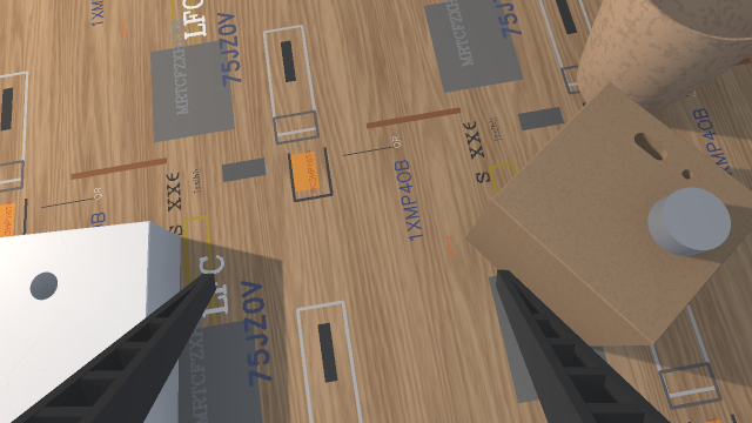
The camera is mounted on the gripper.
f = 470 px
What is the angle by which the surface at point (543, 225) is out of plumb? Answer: 90°
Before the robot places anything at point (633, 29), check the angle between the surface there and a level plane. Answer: 86°
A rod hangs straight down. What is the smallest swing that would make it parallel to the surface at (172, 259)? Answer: 0°
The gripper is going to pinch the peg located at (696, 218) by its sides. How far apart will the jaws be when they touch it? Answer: 1 inch
